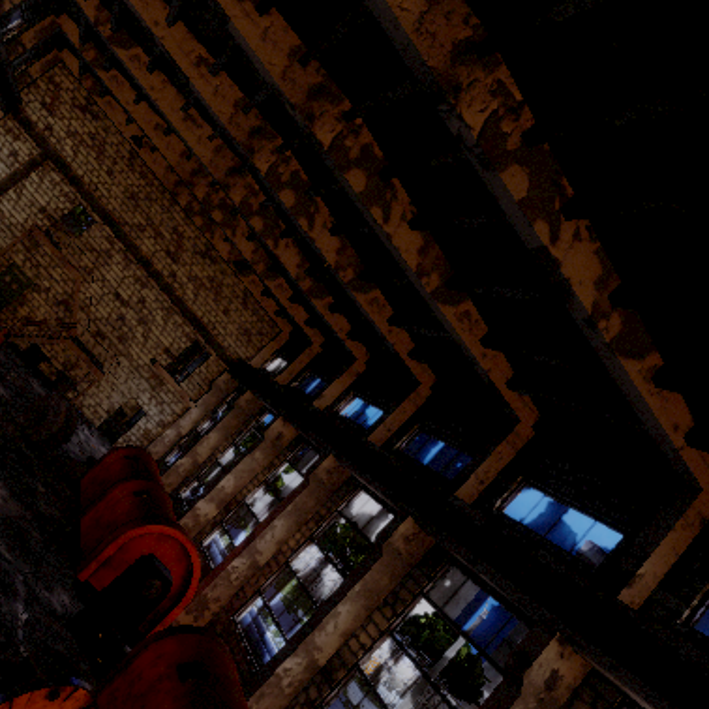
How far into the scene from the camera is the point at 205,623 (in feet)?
58.6

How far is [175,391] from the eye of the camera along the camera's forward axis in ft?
98.2

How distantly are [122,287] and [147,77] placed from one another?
12.0 meters

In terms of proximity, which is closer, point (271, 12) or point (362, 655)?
point (271, 12)

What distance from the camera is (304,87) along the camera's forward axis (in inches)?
473

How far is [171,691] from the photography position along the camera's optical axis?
9.32m

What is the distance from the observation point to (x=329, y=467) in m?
18.8

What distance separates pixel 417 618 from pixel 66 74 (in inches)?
2619

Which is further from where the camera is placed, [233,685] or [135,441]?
[135,441]

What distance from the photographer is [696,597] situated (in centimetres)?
1122

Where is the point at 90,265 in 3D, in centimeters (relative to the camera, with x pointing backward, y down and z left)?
(-2704, -433, 1274)

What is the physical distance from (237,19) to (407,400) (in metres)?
12.4

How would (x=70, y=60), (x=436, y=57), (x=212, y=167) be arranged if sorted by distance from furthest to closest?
(x=70, y=60) → (x=212, y=167) → (x=436, y=57)

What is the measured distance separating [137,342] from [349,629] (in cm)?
1887

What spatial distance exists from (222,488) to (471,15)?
18.1 metres

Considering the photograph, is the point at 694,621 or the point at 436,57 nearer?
the point at 436,57

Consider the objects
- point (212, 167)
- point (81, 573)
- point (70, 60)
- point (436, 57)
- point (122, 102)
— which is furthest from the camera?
point (70, 60)

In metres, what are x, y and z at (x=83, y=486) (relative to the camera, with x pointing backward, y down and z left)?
(-18.34, 4.04, 8.53)

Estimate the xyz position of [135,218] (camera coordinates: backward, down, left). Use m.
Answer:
(-27.60, -6.72, 10.79)

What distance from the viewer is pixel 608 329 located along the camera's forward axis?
1042 cm

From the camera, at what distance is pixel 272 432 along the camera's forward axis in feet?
74.5

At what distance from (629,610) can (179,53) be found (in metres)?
15.5

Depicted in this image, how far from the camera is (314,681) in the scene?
14229 millimetres
